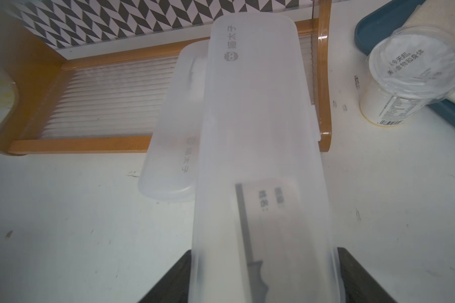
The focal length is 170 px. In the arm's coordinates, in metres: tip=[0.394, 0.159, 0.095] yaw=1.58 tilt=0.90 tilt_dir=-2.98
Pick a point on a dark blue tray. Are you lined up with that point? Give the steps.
Dark blue tray: at (380, 23)
Spot straight below the gripper: (258, 253)
Gap right in the image: about 0.165 m
Gap up in the image: about 0.265 m
Image right, in the arm's axes = (cos(yaw), sin(yaw)) = (cos(1.58), sin(1.58)) = (-0.009, 1.000)
Image up, in the arm's axes = (-sin(yaw), cos(yaw)) = (-1.000, -0.009)
Move = gap right * image right + gap up * image up = 0.165 * (-0.009, 1.000) + 0.265 * (-1.000, -0.009) = (-0.266, 0.163) m
Target = tip + move = (0.394, 0.159) + (-0.266, 0.163) = (0.128, 0.322) m
Length of the move = sqrt((-0.266)^2 + 0.163^2) = 0.312 m
Lined up (within 0.02 m)? 0.312 >= 0.02, so no
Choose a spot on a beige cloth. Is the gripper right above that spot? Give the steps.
Beige cloth: at (442, 15)
Spot straight below the gripper: (258, 253)
Gap right in the image: about 0.208 m
Gap up in the image: about 0.227 m
Image right, in the arm's axes = (cos(yaw), sin(yaw)) = (cos(1.58), sin(1.58)) = (-0.009, 1.000)
Image up, in the arm's axes = (-sin(yaw), cos(yaw)) = (-1.000, -0.009)
Move = gap right * image right + gap up * image up = 0.208 * (-0.009, 1.000) + 0.227 * (-1.000, -0.009) = (-0.229, 0.206) m
Target = tip + move = (0.394, 0.159) + (-0.229, 0.206) = (0.165, 0.365) m
Length of the move = sqrt((-0.229)^2 + 0.206^2) = 0.308 m
Lined up (within 0.02 m)? 0.308 >= 0.02, so no
